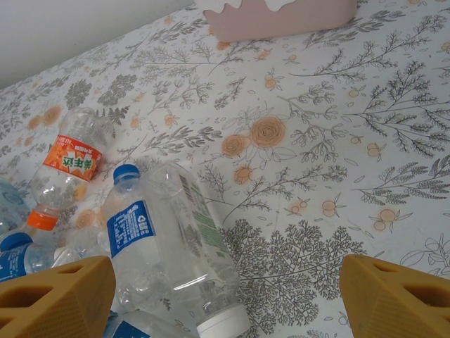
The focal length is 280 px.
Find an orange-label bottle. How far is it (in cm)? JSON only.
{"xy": [71, 156], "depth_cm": 33.4}
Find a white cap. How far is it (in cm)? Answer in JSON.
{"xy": [232, 322], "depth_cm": 20.4}
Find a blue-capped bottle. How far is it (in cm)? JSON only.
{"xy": [135, 253], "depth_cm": 24.0}
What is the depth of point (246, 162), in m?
0.30
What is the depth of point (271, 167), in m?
0.29
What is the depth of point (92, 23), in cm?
51.9
